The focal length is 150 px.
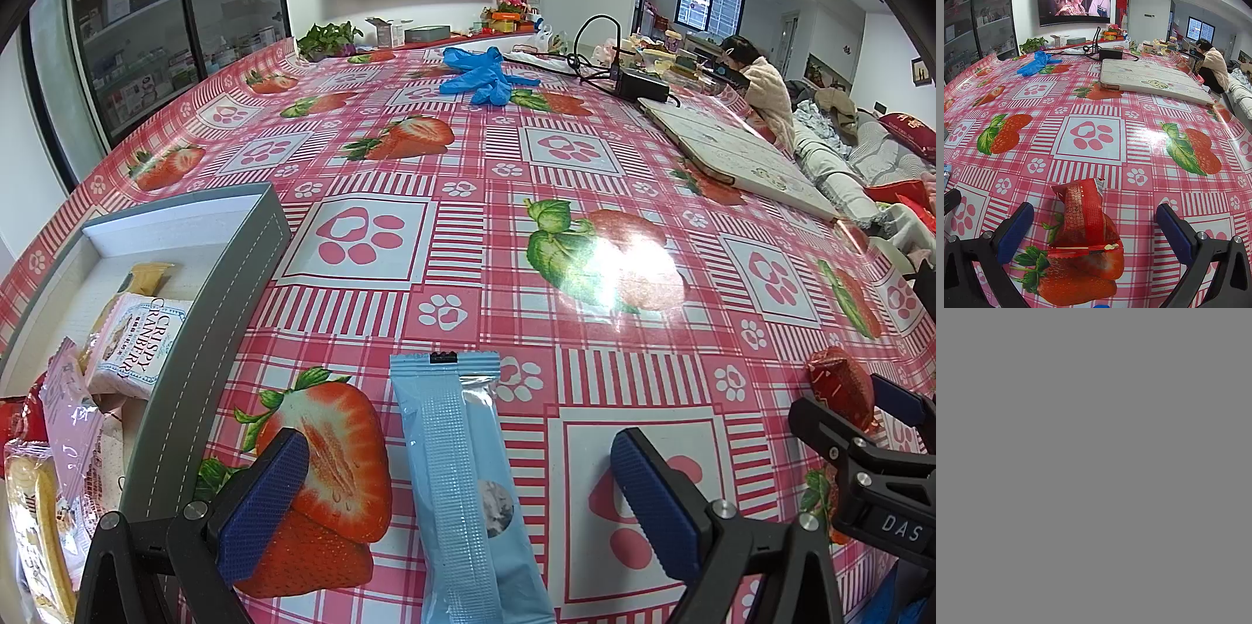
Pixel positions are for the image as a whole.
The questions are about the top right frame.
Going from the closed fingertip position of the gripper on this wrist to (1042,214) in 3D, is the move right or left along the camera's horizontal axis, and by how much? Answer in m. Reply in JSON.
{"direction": "left", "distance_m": 0.042}

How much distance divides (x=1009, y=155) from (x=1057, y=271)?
12.4 cm

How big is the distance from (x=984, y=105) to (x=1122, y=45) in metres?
3.54

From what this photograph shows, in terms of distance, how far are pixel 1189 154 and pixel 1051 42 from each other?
7.770ft

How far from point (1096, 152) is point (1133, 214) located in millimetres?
69

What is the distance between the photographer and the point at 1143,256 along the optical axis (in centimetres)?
8.5

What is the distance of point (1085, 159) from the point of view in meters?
0.14

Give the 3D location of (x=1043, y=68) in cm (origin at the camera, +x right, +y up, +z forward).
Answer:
(-14.5, 23.5, 32.8)

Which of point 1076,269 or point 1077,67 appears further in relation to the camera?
point 1077,67

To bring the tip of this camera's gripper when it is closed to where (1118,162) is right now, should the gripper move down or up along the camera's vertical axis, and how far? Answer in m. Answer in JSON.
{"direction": "up", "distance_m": 0.035}

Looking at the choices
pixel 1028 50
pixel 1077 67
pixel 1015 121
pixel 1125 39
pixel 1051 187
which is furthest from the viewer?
pixel 1125 39

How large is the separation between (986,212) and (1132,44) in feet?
12.91

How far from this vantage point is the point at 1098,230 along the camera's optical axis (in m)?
0.08

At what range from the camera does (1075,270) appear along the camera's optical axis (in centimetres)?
7.8

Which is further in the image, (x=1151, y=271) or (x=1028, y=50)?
(x=1028, y=50)

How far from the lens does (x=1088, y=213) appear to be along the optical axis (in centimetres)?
8.1

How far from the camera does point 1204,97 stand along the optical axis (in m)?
0.23

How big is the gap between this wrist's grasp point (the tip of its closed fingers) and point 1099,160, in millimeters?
39

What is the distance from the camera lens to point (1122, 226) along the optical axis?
0.10m

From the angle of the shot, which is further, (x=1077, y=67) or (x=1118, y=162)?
(x=1077, y=67)

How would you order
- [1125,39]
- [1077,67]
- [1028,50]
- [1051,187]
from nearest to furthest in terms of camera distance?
[1051,187]
[1077,67]
[1028,50]
[1125,39]

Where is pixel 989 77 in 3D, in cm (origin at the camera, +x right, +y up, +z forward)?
(-37.9, 27.9, 35.7)

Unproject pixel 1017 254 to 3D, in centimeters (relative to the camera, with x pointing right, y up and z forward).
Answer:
(-6.2, -7.8, 8.1)

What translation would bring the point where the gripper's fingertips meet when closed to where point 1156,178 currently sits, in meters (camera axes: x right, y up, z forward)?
(0.056, 0.021, 0.001)

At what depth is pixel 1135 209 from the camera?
110 mm

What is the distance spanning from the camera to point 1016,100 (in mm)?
219

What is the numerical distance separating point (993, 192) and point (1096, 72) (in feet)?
0.97
